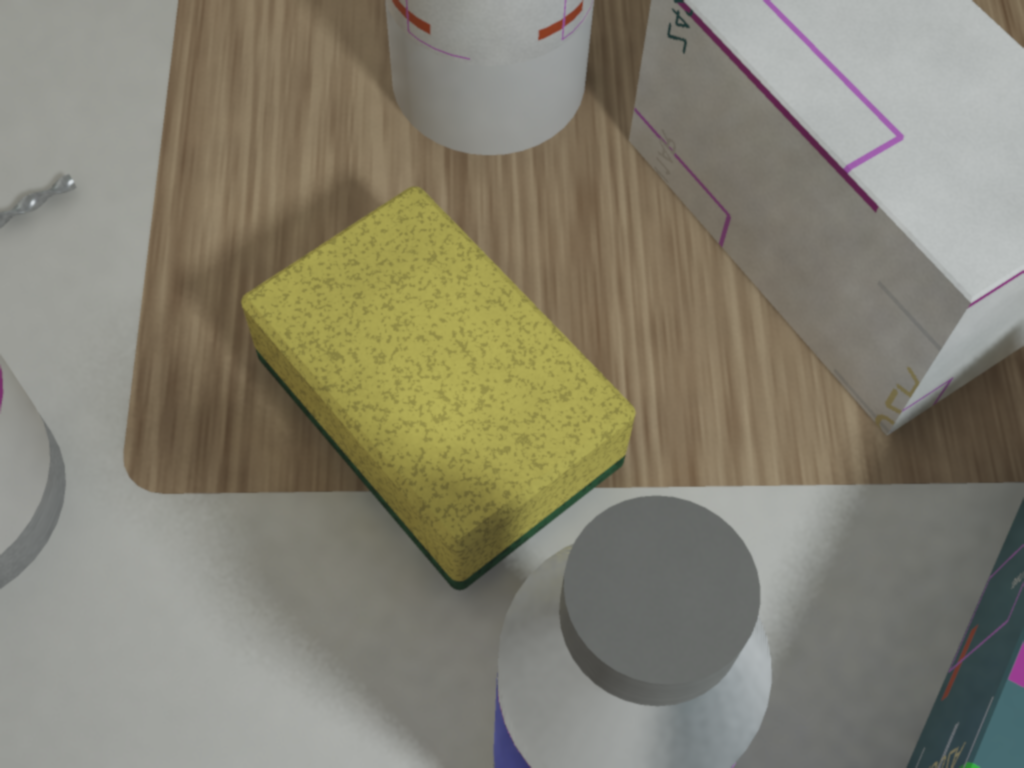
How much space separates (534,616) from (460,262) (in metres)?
0.14

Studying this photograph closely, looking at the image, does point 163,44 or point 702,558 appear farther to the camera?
point 163,44

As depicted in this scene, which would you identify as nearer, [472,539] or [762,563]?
[472,539]

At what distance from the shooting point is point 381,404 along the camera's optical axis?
326 millimetres

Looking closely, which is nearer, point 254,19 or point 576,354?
point 576,354

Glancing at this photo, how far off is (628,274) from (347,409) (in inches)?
3.95

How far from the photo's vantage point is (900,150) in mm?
316

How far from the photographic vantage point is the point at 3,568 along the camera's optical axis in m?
0.33

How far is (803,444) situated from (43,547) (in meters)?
0.20

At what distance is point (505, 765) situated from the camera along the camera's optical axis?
0.888 ft

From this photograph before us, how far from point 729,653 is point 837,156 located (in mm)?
156

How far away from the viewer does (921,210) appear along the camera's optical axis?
0.31m

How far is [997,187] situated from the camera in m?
0.31

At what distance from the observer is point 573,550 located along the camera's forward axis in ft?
0.67

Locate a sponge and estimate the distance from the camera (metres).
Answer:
[439, 384], 0.329 metres

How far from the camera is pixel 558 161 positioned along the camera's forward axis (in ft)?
1.31

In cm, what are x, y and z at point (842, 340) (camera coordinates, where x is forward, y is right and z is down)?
(35.4, 8.8, -1.2)

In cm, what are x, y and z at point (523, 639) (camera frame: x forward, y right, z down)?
(22.9, 0.2, 4.4)
